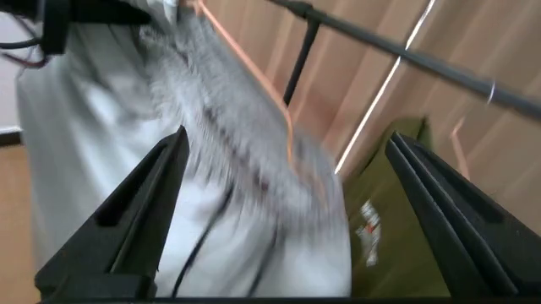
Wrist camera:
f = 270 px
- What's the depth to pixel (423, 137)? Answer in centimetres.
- Approx. 64.0 cm.
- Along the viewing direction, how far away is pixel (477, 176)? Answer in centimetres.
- Approx. 63.8 cm.
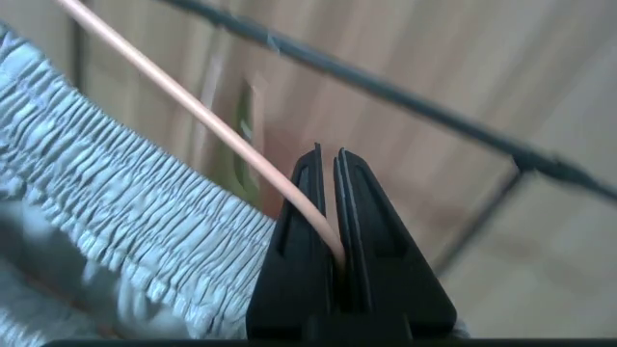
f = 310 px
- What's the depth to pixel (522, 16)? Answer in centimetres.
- Approx. 54.5 cm.
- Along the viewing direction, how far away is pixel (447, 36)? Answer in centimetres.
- Approx. 58.1 cm.
